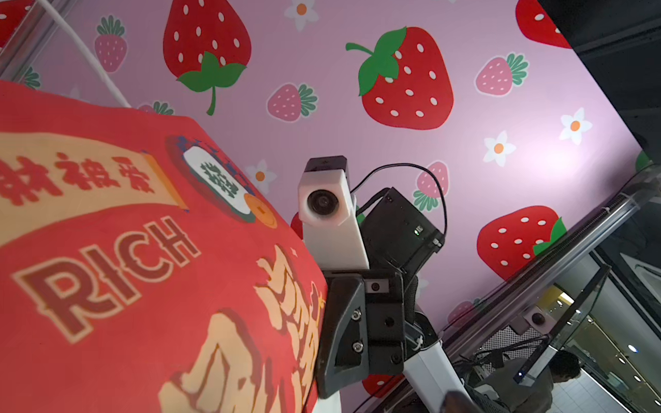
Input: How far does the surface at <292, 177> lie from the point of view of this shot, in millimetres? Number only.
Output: 665
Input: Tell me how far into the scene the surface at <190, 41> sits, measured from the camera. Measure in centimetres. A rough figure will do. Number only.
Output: 63
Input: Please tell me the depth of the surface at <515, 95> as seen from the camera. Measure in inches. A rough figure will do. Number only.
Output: 24
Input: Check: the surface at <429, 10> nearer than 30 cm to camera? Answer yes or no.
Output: No
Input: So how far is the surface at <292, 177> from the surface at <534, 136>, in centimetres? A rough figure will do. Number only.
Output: 45
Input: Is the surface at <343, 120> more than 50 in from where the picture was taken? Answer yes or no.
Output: No
